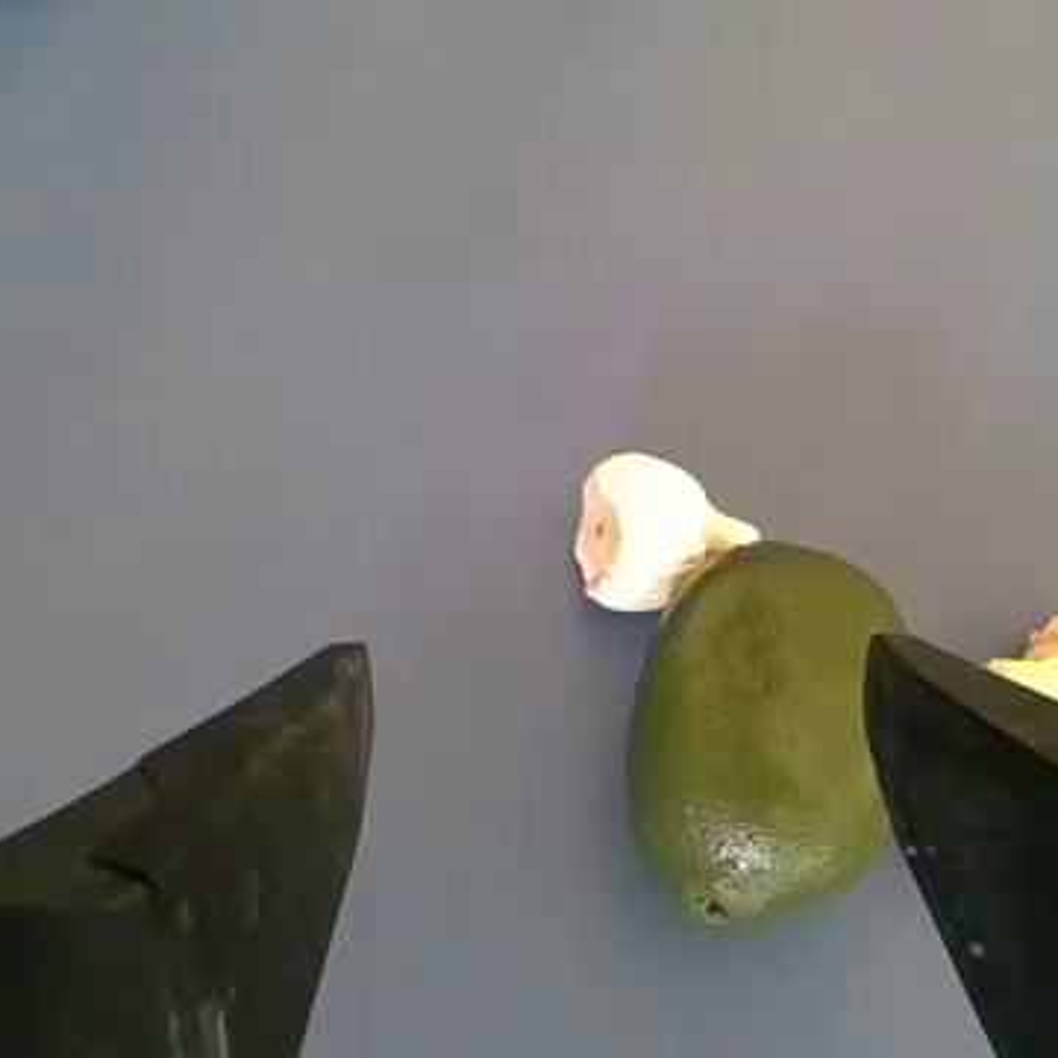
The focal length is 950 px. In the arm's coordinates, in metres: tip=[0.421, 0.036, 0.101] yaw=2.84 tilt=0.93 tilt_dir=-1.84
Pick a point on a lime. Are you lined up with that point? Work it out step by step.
Lime: pixel (759, 724)
Going straight down, the gripper lands at: (593, 878)
Gap right in the picture ≈ 0.026 m
Gap up in the picture ≈ 0.013 m
Picture right, in the arm's axes = (cos(yaw), sin(yaw)) = (cos(2.84), sin(2.84)) = (-0.955, 0.297)
Picture up, in the arm's axes = (-sin(yaw), cos(yaw)) = (-0.297, -0.955)
Move = gap right × picture right + gap up × picture up = 0.026 × (-0.955, 0.297) + 0.013 × (-0.297, -0.955) = (-0.029, -0.005) m
New position = tip + move = (0.421, 0.036) + (-0.029, -0.005) = (0.392, 0.031) m
Distance to move = √((-0.029)² + (-0.005)²) = 0.029 m
Lined up (within 0.02 m)? 0.029 ≥ 0.02, so no
